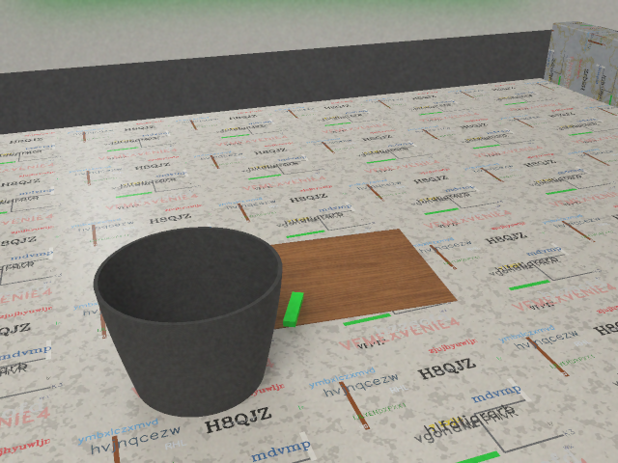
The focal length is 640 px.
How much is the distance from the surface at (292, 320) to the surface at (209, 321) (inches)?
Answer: 8.6 inches
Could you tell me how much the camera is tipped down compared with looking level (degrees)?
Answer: 28°
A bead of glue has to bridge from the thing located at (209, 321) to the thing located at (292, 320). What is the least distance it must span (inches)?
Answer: 1.8 inches
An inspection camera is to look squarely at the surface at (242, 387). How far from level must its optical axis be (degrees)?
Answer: 12°
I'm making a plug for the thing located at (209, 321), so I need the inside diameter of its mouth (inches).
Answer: 7.0 inches
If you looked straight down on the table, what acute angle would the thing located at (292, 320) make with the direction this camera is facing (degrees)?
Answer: 9°
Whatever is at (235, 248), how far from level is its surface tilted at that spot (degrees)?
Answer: 83°
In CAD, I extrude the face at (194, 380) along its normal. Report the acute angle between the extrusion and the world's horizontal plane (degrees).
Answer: 11°
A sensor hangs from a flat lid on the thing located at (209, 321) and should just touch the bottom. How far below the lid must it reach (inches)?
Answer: 5.0 inches
